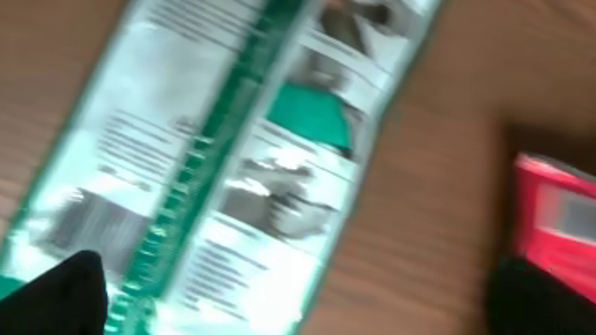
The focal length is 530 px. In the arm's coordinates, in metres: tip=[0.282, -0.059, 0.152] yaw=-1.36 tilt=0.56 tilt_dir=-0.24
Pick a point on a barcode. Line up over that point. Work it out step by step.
Barcode: pixel (96, 225)
Spot straight below the gripper: (204, 183)
Error right in the picture ≈ -0.046 m
Error up in the picture ≈ -0.018 m
Picture right, in the arm's axes = (cos(yaw), sin(yaw)) = (cos(-1.36), sin(-1.36)) = (0.209, -0.978)
Picture up, in the arm's axes = (-sin(yaw), cos(yaw)) = (0.978, 0.209)
Move = error right × picture right + error up × picture up = -0.046 × (0.209, -0.978) + (-0.018) × (0.978, 0.209) = (-0.027, 0.041) m
Target = tip + move = (0.282, -0.059) + (-0.027, 0.041) = (0.255, -0.018) m
Length of the move = √((-0.027)² + 0.041²) = 0.049 m
Lined up already (within 0.02 m)? 0.049 ≥ 0.02, so no
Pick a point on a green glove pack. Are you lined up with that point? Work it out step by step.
Green glove pack: pixel (197, 182)
Spot straight below the gripper: (204, 183)
Error right in the picture ≈ -0.003 m
Error up in the picture ≈ 0.001 m
Picture right, in the arm's axes = (cos(yaw), sin(yaw)) = (cos(-1.36), sin(-1.36)) = (0.209, -0.978)
Picture up, in the arm's axes = (-sin(yaw), cos(yaw)) = (0.978, 0.209)
Move = error right × picture right + error up × picture up = -0.003 × (0.209, -0.978) + 0.001 × (0.978, 0.209) = (0.000, 0.003) m
Target = tip + move = (0.282, -0.059) + (0.000, 0.003) = (0.282, -0.056) m
Length of the move = √(0.000² + 0.003²) = 0.003 m
Lined up (within 0.02 m)? 0.003 < 0.02, so yes
